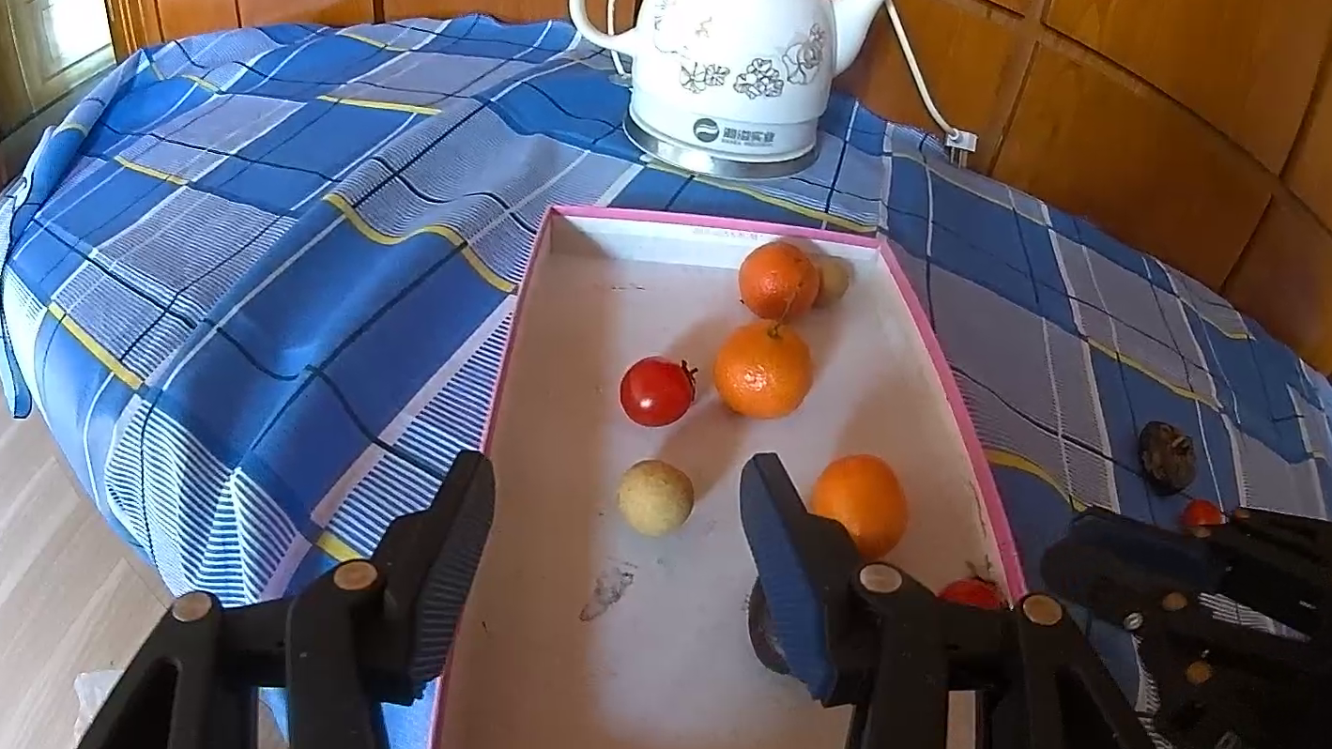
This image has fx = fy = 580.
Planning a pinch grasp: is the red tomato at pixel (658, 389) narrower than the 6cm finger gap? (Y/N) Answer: Y.
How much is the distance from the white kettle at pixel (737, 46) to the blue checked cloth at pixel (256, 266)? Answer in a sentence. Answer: The blue checked cloth at pixel (256, 266) lies at a distance from the white kettle at pixel (737, 46) of about 31.2cm.
